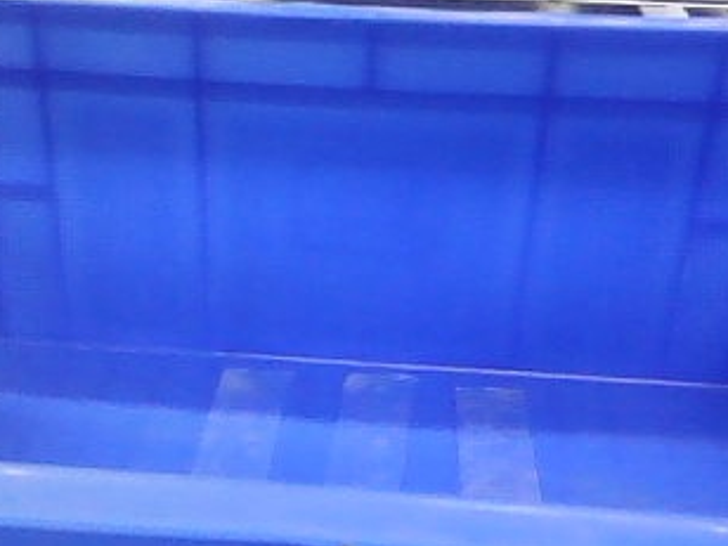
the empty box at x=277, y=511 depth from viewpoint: 18.1 cm
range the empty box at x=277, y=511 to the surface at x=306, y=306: 32.7 cm
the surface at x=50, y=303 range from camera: 51.4 cm
